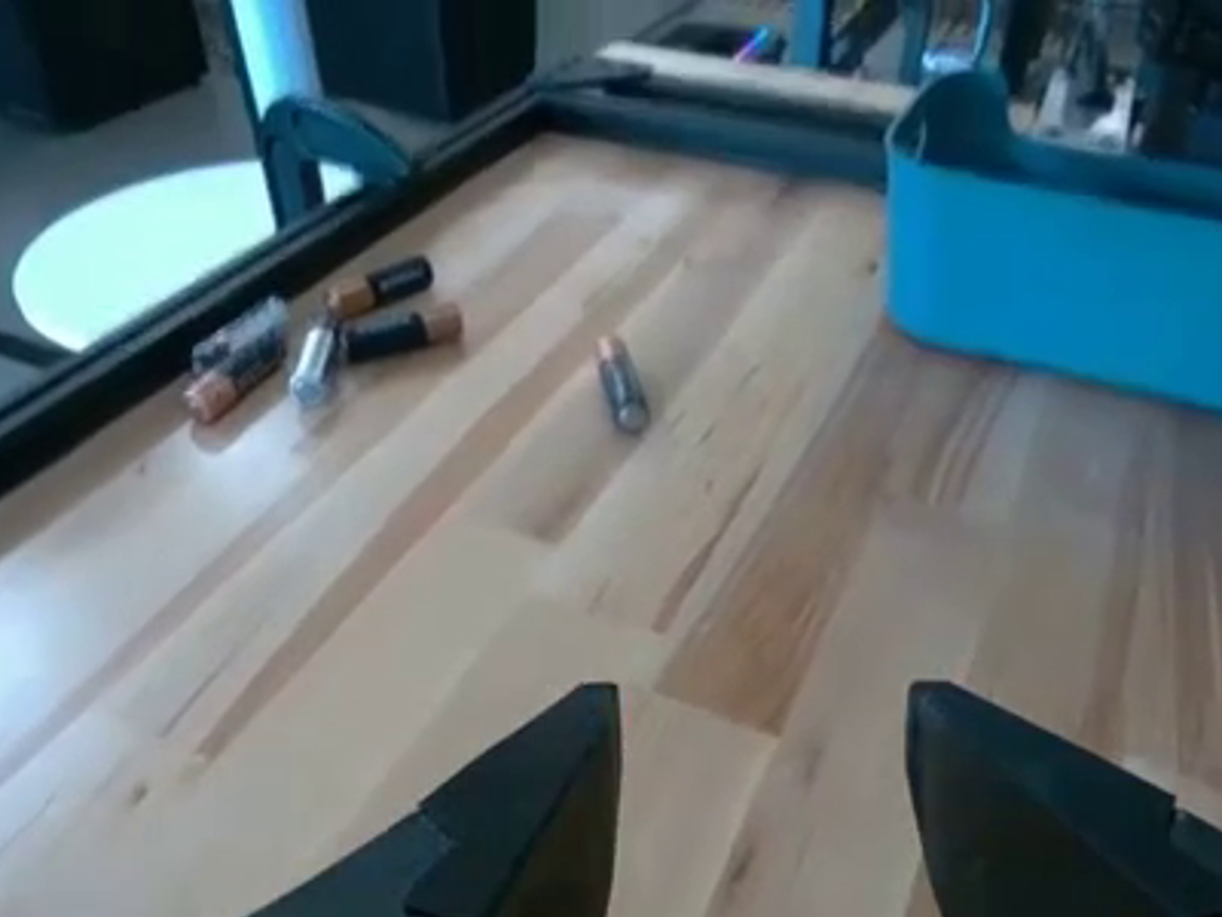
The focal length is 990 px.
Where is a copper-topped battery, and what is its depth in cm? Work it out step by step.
Position in the image: (398, 279)
Endpoints: (327, 308), (433, 269)
Span in pixels = sqrt((433 - 327)^2 + (308 - 269)^2) = 113 px
Real span: about 5.0 cm
Distance from the camera = focal length * real span / span in pixels = 990 * 5.0 / 113 = 43.8 cm
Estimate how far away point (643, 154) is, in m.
0.581
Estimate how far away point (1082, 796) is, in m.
0.077
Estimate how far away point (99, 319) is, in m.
0.819
